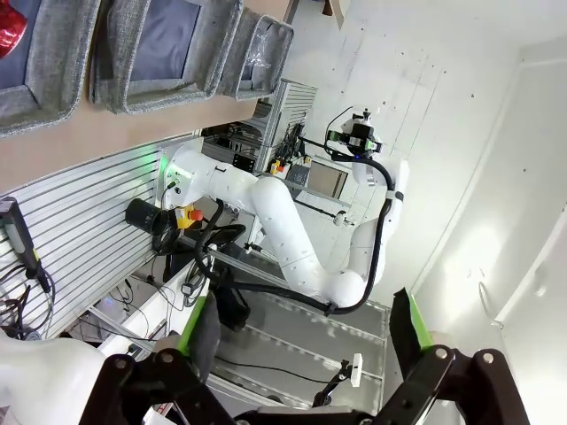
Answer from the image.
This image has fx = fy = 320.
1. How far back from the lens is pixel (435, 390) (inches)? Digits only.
3
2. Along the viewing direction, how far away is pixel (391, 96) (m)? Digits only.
3.29
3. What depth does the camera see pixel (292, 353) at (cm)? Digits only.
311
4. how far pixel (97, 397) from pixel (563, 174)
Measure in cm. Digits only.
246
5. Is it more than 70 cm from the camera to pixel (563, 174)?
yes
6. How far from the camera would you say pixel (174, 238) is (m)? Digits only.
1.13
